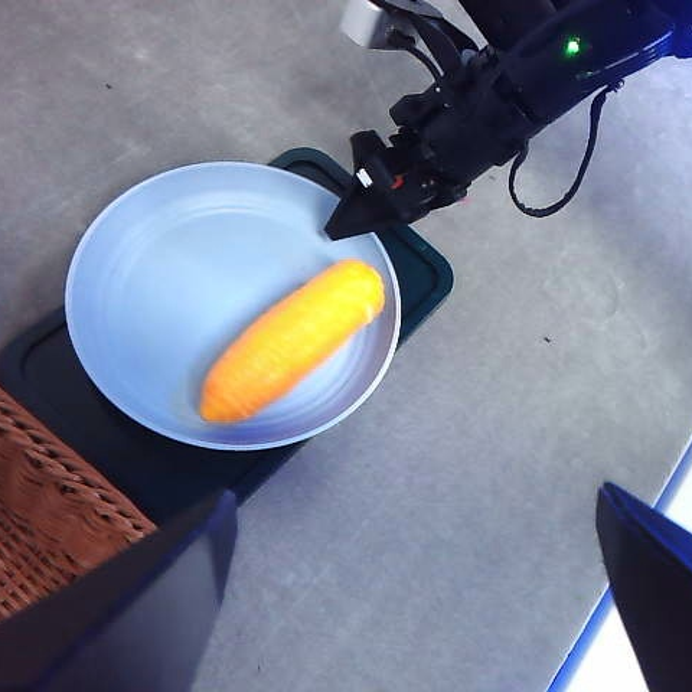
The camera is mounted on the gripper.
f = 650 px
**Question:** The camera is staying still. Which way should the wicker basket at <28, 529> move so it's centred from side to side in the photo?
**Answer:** Right.

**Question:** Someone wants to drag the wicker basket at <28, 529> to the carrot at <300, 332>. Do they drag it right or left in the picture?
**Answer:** Right.

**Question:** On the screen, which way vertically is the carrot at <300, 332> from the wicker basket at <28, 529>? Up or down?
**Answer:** Up.

